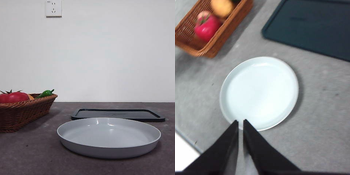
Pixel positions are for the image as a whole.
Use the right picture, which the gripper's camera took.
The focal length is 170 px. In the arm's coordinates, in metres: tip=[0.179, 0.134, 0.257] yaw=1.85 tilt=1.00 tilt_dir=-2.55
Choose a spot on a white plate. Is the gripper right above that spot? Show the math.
White plate: at (259, 92)
Going straight down, the gripper lands at: (296, 164)
Error right in the image ~ -0.054 m
Error up in the image ~ 0.157 m
Image right, in the arm's axes = (cos(yaw), sin(yaw)) = (cos(1.85), sin(1.85)) = (-0.276, 0.961)
Image up, in the arm's axes = (-sin(yaw), cos(yaw)) = (-0.961, -0.276)
Move = error right * image right + error up * image up = -0.054 * (-0.276, 0.961) + 0.157 * (-0.961, -0.276) = (-0.136, -0.095) m
New position = tip + move = (0.179, 0.134) + (-0.136, -0.095) = (0.043, 0.039) m
Length of the move = sqrt((-0.136)**2 + (-0.095)**2) = 0.166 m
Lined up (within 0.02 m)? 0.166 >= 0.02, so no
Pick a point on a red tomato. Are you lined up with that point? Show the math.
Red tomato: at (207, 27)
Going straight down, the gripper lands at: (296, 164)
Error right in the image ~ -0.172 m
Error up in the image ~ 0.358 m
Image right, in the arm's axes = (cos(yaw), sin(yaw)) = (cos(1.85), sin(1.85)) = (-0.276, 0.961)
Image up, in the arm's axes = (-sin(yaw), cos(yaw)) = (-0.961, -0.276)
Move = error right * image right + error up * image up = -0.172 * (-0.276, 0.961) + 0.358 * (-0.961, -0.276) = (-0.297, -0.264) m
New position = tip + move = (0.179, 0.134) + (-0.297, -0.264) = (-0.118, -0.130) m
Length of the move = sqrt((-0.297)**2 + (-0.264)**2) = 0.397 m
Lined up (within 0.02 m)? 0.397 >= 0.02, so no
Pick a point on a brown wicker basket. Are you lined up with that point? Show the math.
Brown wicker basket: at (224, 31)
Going straight down, the gripper lands at: (296, 164)
Error right in the image ~ -0.130 m
Error up in the image ~ 0.347 m
Image right, in the arm's axes = (cos(yaw), sin(yaw)) = (cos(1.85), sin(1.85)) = (-0.276, 0.961)
Image up, in the arm's axes = (-sin(yaw), cos(yaw)) = (-0.961, -0.276)
Move = error right * image right + error up * image up = -0.130 * (-0.276, 0.961) + 0.347 * (-0.961, -0.276) = (-0.298, -0.221) m
New position = tip + move = (0.179, 0.134) + (-0.298, -0.221) = (-0.119, -0.087) m
Length of the move = sqrt((-0.298)**2 + (-0.221)**2) = 0.371 m
Lined up (within 0.02 m)? 0.371 >= 0.02, so no
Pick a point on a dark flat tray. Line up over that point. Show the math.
Dark flat tray: at (312, 27)
Going straight down, the gripper lands at: (296, 164)
Error right in the image ~ 0.093 m
Error up in the image ~ 0.302 m
Image right, in the arm's axes = (cos(yaw), sin(yaw)) = (cos(1.85), sin(1.85)) = (-0.276, 0.961)
Image up, in the arm's axes = (-sin(yaw), cos(yaw)) = (-0.961, -0.276)
Move = error right * image right + error up * image up = 0.093 * (-0.276, 0.961) + 0.302 * (-0.961, -0.276) = (-0.316, 0.006) m
New position = tip + move = (0.179, 0.134) + (-0.316, 0.006) = (-0.137, 0.140) m
Length of the move = sqrt((-0.316)**2 + 0.006**2) = 0.316 m
Lined up to begin with (within 0.02 m)? 0.316 >= 0.02, so no
